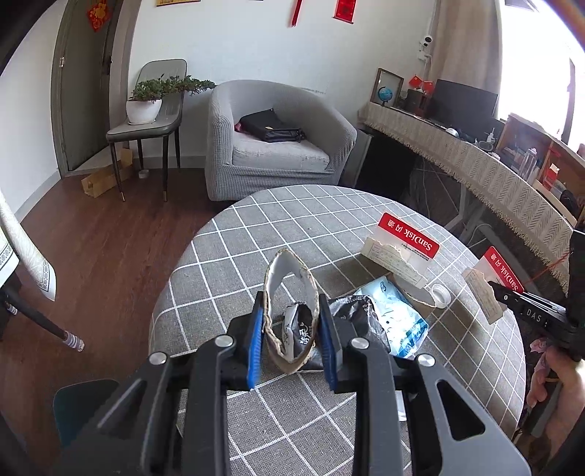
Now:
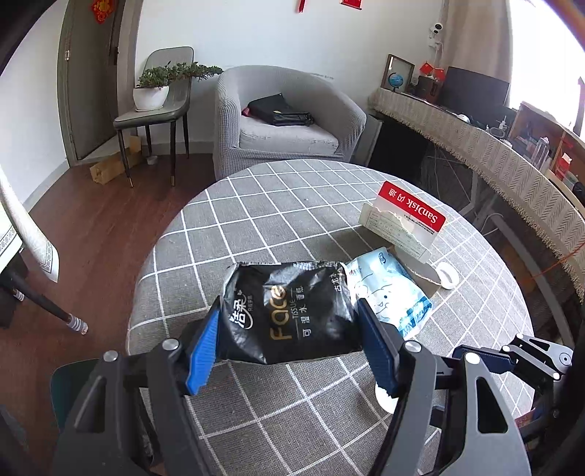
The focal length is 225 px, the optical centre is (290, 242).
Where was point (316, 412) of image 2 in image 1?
[335, 425]
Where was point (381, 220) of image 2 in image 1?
[382, 252]
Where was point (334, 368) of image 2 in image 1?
hidden
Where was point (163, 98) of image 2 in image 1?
[156, 111]
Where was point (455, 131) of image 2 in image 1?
[444, 145]
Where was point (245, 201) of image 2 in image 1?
[252, 232]
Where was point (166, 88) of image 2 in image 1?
[159, 101]
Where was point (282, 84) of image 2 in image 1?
[274, 99]
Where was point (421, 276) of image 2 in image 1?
[417, 300]
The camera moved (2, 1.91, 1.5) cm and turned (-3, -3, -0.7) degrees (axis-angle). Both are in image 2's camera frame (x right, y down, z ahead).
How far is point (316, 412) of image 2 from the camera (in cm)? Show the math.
In image 1: (335, 425)
Lens distortion: too large to triangulate
Depth by eye ≈ 10.4 cm
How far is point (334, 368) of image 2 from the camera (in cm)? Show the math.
In image 1: hidden, so can't triangulate
Depth by eye ≈ 12.7 cm
